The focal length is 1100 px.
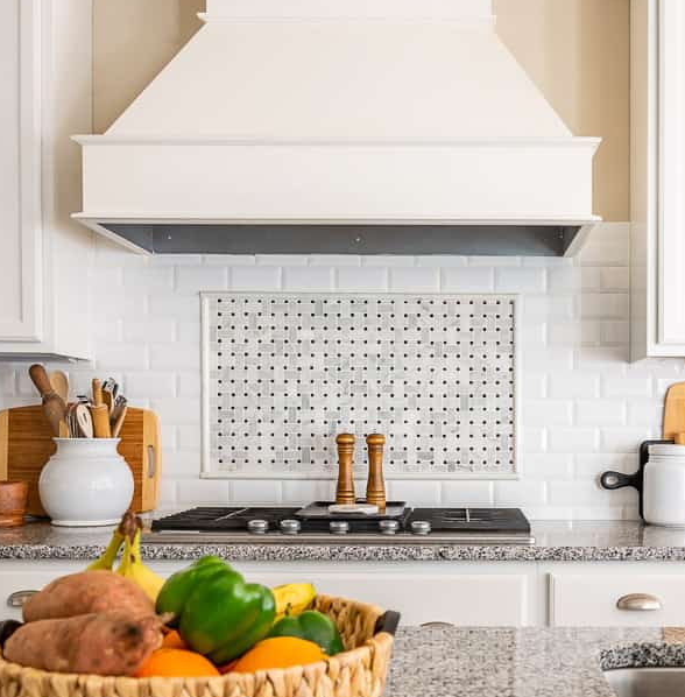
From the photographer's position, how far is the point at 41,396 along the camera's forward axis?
3.18 m

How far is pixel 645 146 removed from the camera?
296cm

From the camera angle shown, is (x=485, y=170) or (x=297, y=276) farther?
(x=297, y=276)

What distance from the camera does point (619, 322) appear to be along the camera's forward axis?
10.6 ft

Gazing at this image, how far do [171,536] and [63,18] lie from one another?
4.73 ft

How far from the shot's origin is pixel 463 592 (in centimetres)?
258

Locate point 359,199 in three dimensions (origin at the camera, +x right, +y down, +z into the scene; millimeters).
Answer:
(42, -366, 2700)

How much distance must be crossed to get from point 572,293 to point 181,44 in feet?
4.56

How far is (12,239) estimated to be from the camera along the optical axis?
2.88 m

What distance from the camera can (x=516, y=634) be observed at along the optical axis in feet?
4.94

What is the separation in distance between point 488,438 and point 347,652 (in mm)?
2319

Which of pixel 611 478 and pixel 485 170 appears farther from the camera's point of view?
pixel 611 478

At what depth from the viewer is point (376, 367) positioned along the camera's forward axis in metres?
3.23

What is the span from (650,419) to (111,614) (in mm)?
2597

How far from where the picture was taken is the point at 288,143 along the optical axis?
269 centimetres

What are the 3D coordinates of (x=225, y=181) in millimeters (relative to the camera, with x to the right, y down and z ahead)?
(-288, -411, 2695)

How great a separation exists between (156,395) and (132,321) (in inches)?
9.2

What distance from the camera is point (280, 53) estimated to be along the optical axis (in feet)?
9.30

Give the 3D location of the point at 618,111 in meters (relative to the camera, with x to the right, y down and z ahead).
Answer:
(0.82, -0.70, 3.24)

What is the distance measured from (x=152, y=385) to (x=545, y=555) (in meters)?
1.30
